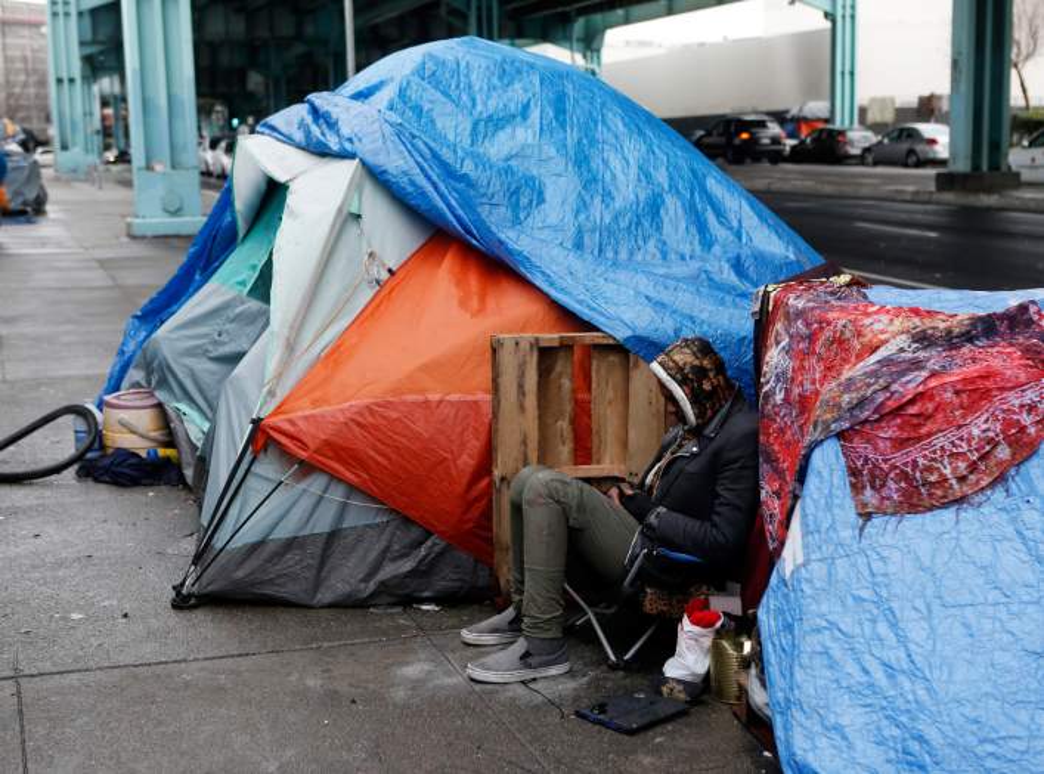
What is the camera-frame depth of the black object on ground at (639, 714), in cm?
410.5
